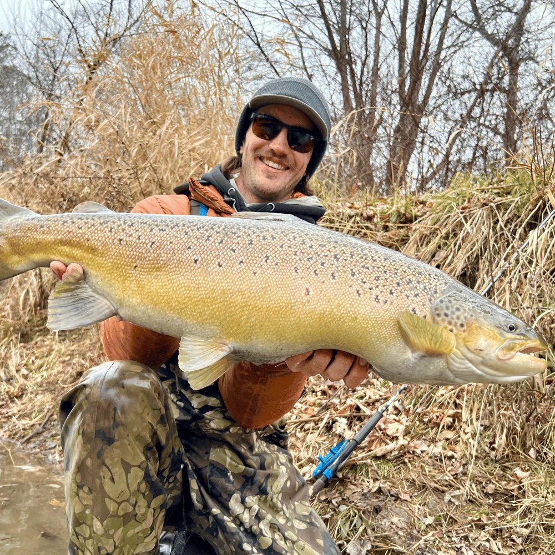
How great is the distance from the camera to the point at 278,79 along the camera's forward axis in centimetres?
298

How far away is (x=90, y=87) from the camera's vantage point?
4.95 meters

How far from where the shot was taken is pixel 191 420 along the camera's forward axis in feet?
8.03

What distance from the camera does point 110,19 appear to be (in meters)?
5.12

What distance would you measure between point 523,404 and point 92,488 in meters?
2.45

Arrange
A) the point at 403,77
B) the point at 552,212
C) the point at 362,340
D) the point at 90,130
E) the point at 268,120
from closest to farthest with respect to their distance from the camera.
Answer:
1. the point at 362,340
2. the point at 268,120
3. the point at 552,212
4. the point at 90,130
5. the point at 403,77

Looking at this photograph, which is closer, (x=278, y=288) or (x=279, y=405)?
(x=278, y=288)

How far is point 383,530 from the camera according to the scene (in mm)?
2668

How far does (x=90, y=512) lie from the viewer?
2.04 meters

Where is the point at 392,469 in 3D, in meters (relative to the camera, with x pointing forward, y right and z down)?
(3.07, 0.72, 1.19)

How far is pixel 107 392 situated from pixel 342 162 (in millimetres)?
4242

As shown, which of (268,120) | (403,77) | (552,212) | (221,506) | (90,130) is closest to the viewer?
(221,506)

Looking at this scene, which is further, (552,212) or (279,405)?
(552,212)

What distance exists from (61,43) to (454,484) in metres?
5.55

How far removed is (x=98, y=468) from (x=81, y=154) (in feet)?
12.4

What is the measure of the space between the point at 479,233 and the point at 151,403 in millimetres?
2958

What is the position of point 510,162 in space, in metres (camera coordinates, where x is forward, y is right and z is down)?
(4.74, 2.24, -1.11)

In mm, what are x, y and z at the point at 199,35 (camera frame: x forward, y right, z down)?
(5062, -800, -2486)

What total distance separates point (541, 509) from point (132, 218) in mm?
2511

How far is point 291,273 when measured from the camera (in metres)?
1.77

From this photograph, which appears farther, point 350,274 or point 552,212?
point 552,212

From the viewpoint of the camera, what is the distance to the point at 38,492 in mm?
3443

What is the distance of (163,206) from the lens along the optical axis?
2.58m
